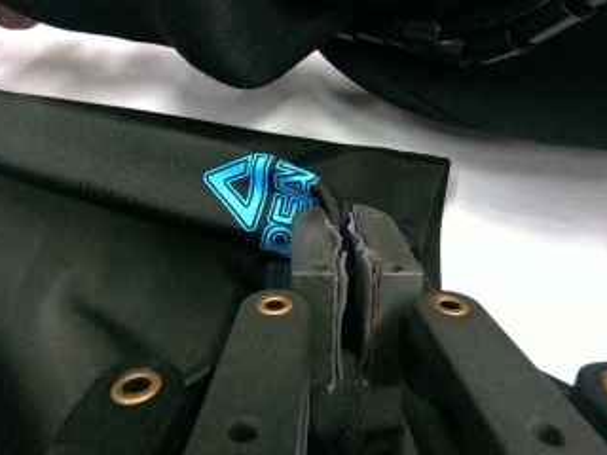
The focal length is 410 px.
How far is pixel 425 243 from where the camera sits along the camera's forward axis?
0.496 ft

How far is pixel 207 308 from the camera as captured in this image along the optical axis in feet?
0.442

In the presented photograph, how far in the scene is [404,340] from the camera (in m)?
0.077

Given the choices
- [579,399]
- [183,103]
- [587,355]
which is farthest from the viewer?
[183,103]

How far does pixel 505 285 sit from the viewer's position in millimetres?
152

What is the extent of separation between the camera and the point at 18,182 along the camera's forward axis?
0.164 meters

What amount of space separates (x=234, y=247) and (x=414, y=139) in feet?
0.307

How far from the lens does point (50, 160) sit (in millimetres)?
154

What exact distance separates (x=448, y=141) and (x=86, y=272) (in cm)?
15.6

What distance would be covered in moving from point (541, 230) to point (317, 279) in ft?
0.411

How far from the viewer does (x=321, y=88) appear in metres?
0.193

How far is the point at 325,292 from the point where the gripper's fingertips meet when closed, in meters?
0.035

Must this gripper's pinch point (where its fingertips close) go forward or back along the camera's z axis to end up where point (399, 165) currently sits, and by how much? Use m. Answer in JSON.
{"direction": "forward", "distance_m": 0.046}

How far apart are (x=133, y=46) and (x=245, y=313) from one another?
18.3 cm

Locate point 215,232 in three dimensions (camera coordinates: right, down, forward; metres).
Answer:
(-0.029, 0.002, 0.136)

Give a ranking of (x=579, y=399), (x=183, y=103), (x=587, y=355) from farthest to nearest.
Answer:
1. (x=183, y=103)
2. (x=587, y=355)
3. (x=579, y=399)

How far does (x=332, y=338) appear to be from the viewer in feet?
0.267

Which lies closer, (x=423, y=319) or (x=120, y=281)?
(x=423, y=319)

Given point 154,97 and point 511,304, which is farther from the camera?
point 154,97

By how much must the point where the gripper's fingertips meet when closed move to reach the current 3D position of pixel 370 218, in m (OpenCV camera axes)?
(0.008, -0.010, -0.010)

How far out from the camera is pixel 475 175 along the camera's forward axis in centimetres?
17.4

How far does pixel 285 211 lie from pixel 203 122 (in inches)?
2.96

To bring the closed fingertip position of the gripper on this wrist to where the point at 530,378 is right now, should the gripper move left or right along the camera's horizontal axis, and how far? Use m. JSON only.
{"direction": "right", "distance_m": 0.023}

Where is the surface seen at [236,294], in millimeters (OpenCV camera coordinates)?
(-23, 23, 138)

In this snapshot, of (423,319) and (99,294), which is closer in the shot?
(423,319)

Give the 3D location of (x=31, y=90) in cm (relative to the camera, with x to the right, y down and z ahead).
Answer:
(-12.5, -6.3, 18.6)

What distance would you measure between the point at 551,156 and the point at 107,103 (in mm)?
199
